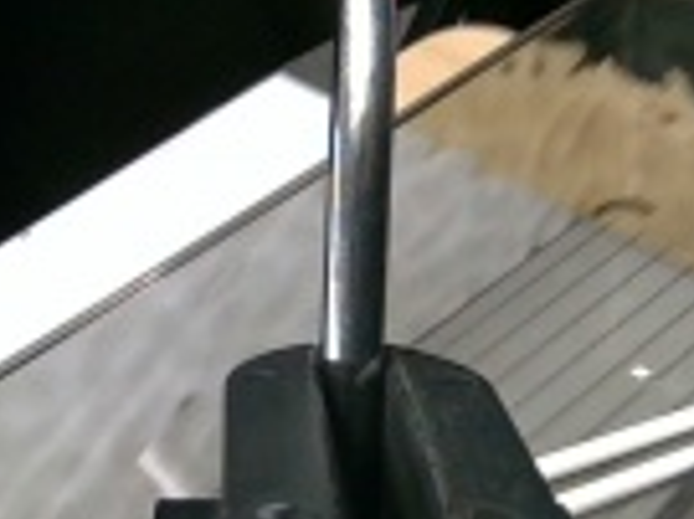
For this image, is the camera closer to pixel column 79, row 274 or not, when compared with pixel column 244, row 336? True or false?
false
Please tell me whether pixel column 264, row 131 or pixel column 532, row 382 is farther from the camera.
pixel column 264, row 131
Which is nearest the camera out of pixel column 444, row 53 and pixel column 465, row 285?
pixel column 465, row 285
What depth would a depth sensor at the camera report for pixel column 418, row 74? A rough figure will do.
466 millimeters
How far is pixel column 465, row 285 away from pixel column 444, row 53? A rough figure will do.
169 millimeters
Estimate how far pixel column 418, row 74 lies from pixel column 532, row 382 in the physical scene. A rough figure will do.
193 millimeters
